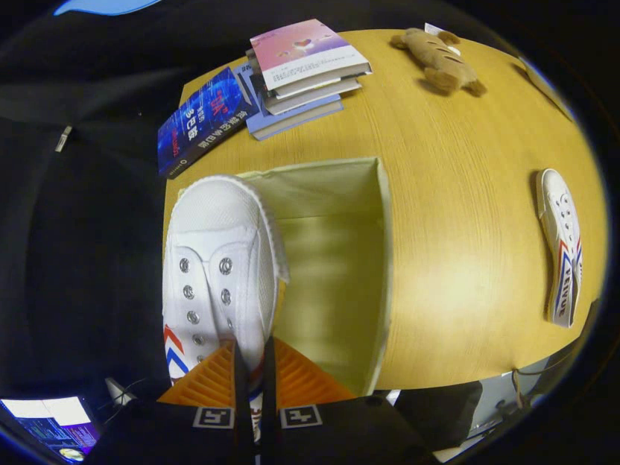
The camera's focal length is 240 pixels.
> How far is the spot at (355, 238) from the white shoe @ (217, 265)? (Unit: mm) Digits only.
228
> Say which is more distant from the camera: the white shoe @ (217, 265) or the spot at (276, 374).
white shoe @ (217, 265)
> Quick one: the spot at (355, 238) nearer the lens than the spot at (95, 247)? Yes or no?
yes
> Depth of the spot at (192, 180) from the viewer? (Unit: mm) Digits only.
457
> What distance separates the spot at (309, 304) from the camera? (Unit: mm) Digits only.
332
> Distance between the spot at (309, 304) and the spot at (276, 374) please
(Unit: mm) Digits only.
242
> I need to know: is the spot at (336, 69) nearer the camera than the spot at (118, 237) is? Yes or no?
yes
> Between the spot at (336, 69) and the spot at (192, 180), how far is it? (Unit: mm) Digits only.
372
